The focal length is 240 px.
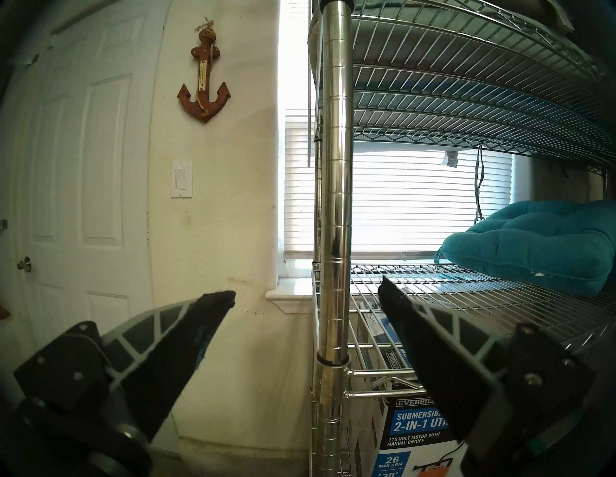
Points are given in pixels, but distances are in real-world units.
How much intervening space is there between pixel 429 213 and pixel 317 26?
2.188 ft

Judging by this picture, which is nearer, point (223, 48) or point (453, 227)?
point (223, 48)

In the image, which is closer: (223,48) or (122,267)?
(223,48)

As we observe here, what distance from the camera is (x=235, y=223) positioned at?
2.270 feet

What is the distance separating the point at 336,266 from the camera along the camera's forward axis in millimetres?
175

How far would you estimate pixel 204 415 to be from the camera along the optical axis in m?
0.748

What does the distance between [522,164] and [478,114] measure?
509 mm

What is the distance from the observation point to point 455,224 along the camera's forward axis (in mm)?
759

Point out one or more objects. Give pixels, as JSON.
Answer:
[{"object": "wire shelf post", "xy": [334, 199]}]

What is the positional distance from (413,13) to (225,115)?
597 millimetres

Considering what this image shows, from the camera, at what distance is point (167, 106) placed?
0.667 metres

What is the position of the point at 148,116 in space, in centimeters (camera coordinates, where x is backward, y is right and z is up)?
(-69.9, -52.2, 39.4)

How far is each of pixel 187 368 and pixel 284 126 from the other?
742 millimetres

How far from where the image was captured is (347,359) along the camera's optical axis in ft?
0.614

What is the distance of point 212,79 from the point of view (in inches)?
25.74

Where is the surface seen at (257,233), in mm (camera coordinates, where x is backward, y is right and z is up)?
(-694, -142, 3)

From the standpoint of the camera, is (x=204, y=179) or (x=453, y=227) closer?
(x=204, y=179)

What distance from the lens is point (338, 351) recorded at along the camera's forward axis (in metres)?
0.181
